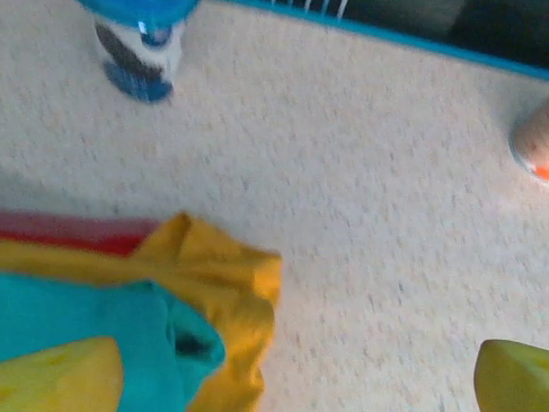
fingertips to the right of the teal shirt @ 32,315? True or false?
True
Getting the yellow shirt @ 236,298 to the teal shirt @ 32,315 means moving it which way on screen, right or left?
left
